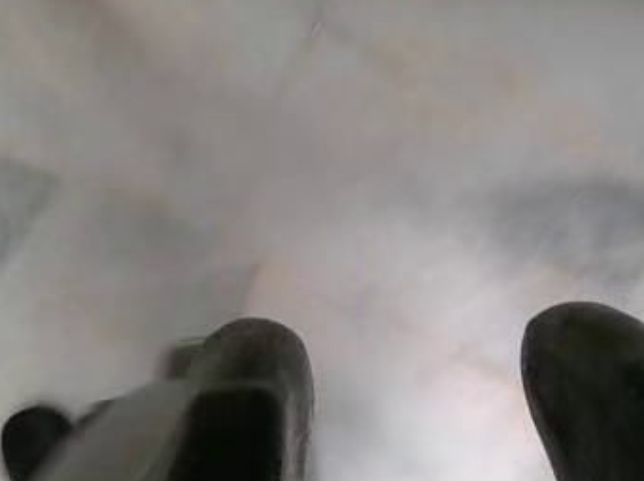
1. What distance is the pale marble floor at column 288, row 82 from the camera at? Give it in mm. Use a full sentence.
The pale marble floor at column 288, row 82 lies at roughly 637 mm from the camera.
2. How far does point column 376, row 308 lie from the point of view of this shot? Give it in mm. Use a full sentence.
The distance between the lens and point column 376, row 308 is 622 mm.
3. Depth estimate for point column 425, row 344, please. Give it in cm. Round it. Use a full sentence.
Point column 425, row 344 has a depth from the camera of 62 cm.
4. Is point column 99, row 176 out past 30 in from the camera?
no
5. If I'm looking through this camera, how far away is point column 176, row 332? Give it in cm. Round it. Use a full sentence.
The z-distance from the camera to point column 176, row 332 is 63 cm.
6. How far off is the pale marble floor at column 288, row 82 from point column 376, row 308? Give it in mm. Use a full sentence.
The segment joining point column 376, row 308 and the pale marble floor at column 288, row 82 has a length of 199 mm.
